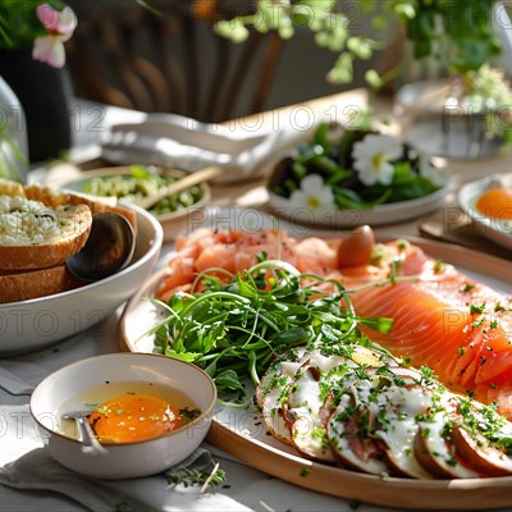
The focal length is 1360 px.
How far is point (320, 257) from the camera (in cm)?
111.8
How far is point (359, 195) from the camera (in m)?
1.26
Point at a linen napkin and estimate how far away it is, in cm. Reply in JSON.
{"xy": [204, 145], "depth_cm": 137.0}
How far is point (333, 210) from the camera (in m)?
1.24
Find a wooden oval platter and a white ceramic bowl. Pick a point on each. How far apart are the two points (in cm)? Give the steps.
Wooden oval platter: at (472, 490), depth ≈ 83.2 cm
White ceramic bowl: at (124, 452), depth ≈ 83.6 cm
Offset across the image ≈ 21.5 cm
Depth offset = 83.6 - 83.2 = 0.4 cm
Total distance = sqrt(offset across the image^2 + depth offset^2) = sqrt(21.5^2 + 0.4^2) = 21.5 cm
